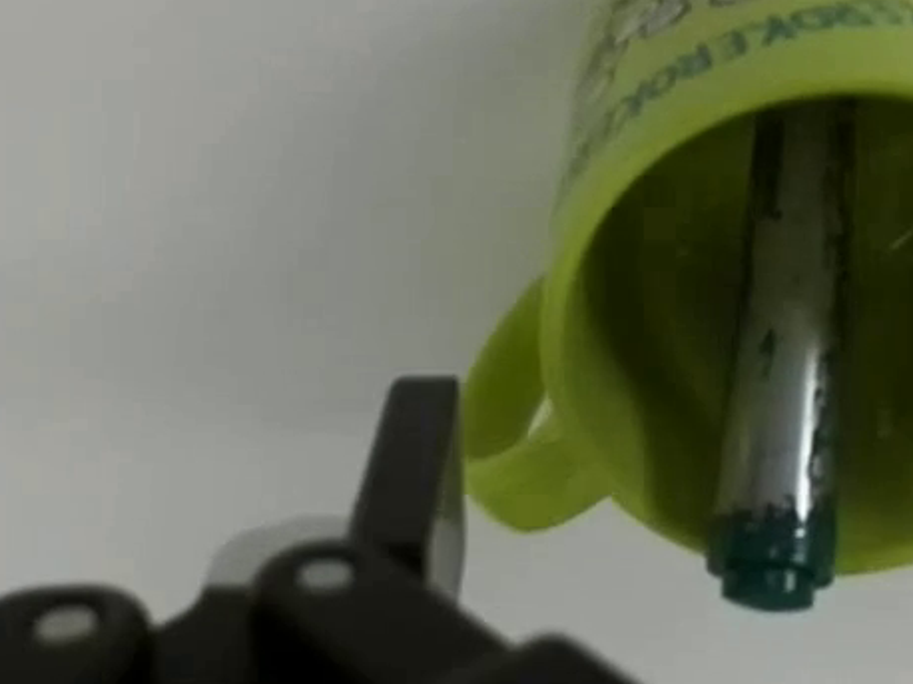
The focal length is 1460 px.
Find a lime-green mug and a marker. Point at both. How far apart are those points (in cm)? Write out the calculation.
Lime-green mug: at (788, 2), depth ~ 21.6 cm
Marker: at (770, 551), depth ~ 20.8 cm
Offset across the image ~ 8.0 cm
Depth offset = 21.6 - 20.8 = 0.8 cm
Distance = sqrt(offset across the image**2 + depth offset**2) = sqrt(8.0**2 + 0.8**2) = 8.0 cm
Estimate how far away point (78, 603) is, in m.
0.109
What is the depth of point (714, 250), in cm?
26.9
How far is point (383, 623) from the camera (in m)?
0.110
